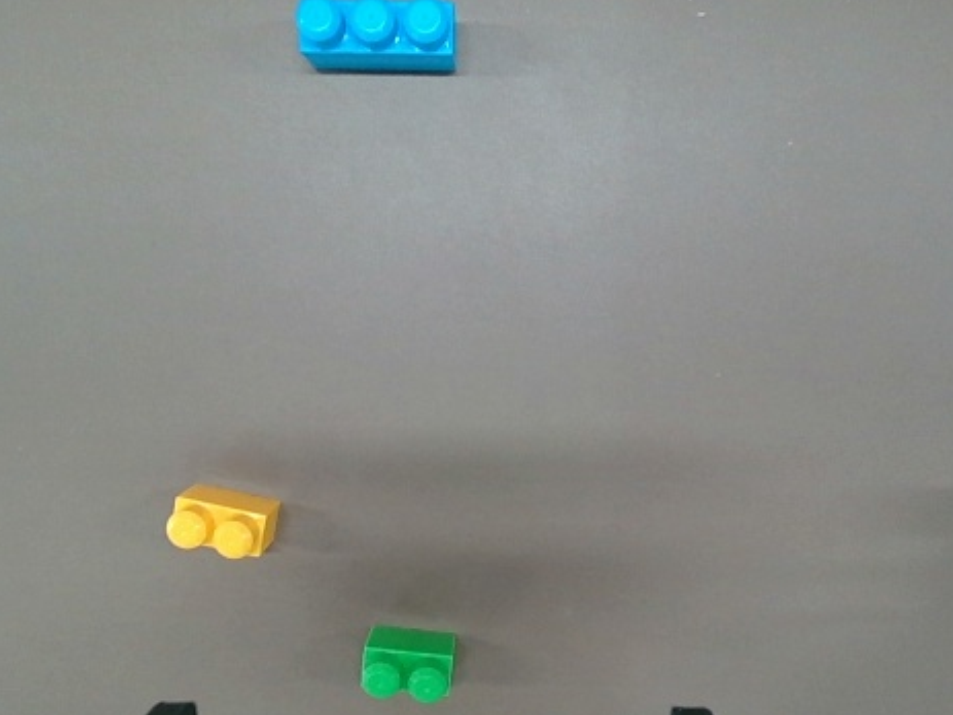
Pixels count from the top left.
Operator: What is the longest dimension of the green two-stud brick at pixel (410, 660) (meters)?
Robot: A ruler laid along the green two-stud brick at pixel (410, 660) would read about 0.063 m.
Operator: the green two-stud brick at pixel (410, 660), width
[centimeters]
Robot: Side to side, the width of the green two-stud brick at pixel (410, 660) is about 4.4 cm.
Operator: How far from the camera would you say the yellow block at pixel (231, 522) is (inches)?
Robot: The yellow block at pixel (231, 522) lies at roughly 20.6 in from the camera.
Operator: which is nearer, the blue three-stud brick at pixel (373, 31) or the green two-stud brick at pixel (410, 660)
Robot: In the comparison between the blue three-stud brick at pixel (373, 31) and the green two-stud brick at pixel (410, 660), the closer to the camera is the blue three-stud brick.
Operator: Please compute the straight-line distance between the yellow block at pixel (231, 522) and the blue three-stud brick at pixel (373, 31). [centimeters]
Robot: The distance of the yellow block at pixel (231, 522) from the blue three-stud brick at pixel (373, 31) is about 31.6 cm.
